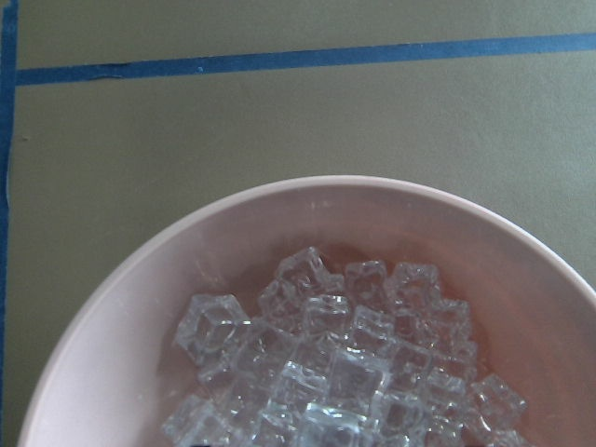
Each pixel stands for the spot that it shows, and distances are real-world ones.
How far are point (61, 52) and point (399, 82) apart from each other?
199mm

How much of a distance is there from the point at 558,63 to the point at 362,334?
0.196 metres

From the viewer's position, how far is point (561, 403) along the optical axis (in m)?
0.165

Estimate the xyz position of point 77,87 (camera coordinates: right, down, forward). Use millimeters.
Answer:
(-130, -79, 252)

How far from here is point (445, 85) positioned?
24.8 cm

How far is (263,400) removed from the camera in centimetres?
18.3

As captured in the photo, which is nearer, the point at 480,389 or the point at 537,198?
the point at 480,389

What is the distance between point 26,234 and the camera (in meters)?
0.241

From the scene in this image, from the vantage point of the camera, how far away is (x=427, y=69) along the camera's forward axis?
0.250m

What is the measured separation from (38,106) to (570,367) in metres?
0.293

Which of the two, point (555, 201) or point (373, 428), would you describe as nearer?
point (373, 428)

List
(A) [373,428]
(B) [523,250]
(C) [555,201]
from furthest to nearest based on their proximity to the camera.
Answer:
(C) [555,201] → (A) [373,428] → (B) [523,250]

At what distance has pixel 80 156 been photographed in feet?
0.808

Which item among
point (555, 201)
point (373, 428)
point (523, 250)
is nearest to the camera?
point (523, 250)

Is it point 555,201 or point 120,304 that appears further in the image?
point 555,201

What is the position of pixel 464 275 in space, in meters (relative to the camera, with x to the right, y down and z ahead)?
(0.067, 0.022, 0.176)

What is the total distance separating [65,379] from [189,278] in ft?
0.178

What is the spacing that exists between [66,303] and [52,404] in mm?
110

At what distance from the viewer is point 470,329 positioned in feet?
0.632

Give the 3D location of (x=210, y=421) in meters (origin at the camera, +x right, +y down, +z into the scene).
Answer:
(-0.038, 0.085, 0.183)

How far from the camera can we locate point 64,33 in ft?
0.840

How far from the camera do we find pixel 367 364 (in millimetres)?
186

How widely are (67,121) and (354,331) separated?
0.656 ft
